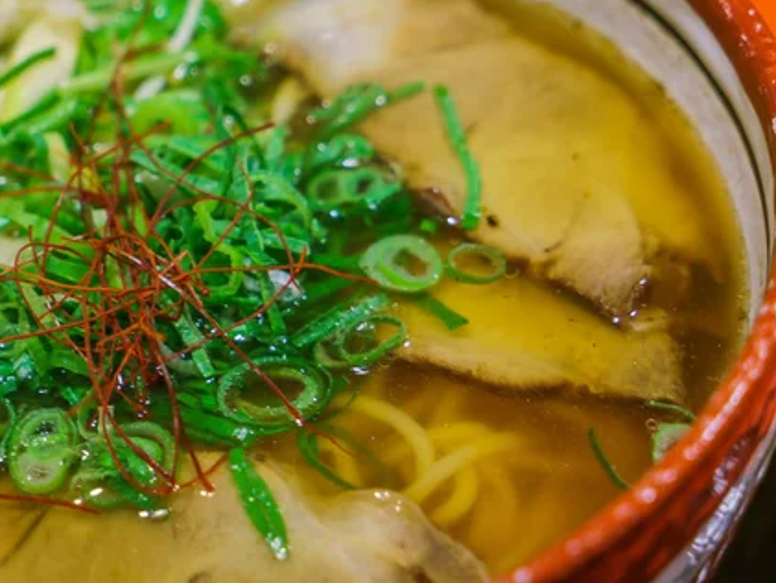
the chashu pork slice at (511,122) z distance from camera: 23.5cm
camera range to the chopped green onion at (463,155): 23.0cm
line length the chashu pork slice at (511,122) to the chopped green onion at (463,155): 1.1cm
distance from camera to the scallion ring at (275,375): 20.6cm
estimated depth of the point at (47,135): 23.6cm
